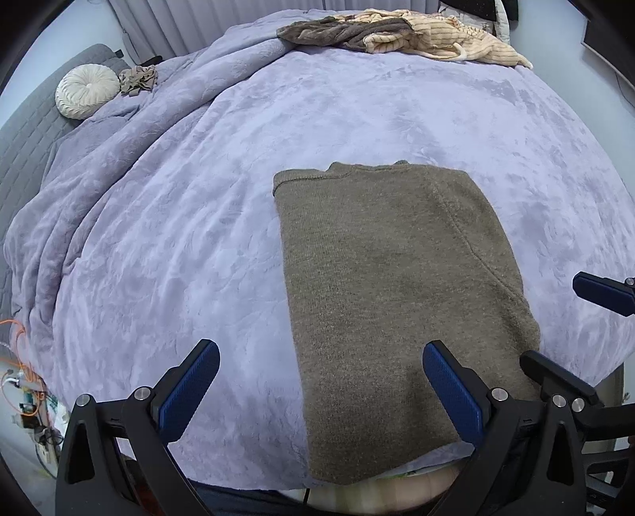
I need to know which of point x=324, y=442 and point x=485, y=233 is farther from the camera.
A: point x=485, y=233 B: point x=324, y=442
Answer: A: point x=485, y=233
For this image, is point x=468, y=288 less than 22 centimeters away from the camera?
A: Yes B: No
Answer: A: Yes
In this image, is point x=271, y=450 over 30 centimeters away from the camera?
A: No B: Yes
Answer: A: No
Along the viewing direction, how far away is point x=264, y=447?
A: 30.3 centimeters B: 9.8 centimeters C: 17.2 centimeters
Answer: C: 17.2 centimeters
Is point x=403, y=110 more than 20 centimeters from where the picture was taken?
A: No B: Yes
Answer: B: Yes
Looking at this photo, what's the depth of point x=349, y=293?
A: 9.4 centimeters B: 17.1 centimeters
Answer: B: 17.1 centimeters
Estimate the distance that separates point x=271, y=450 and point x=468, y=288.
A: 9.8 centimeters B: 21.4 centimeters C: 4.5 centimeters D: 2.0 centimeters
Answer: B: 21.4 centimeters
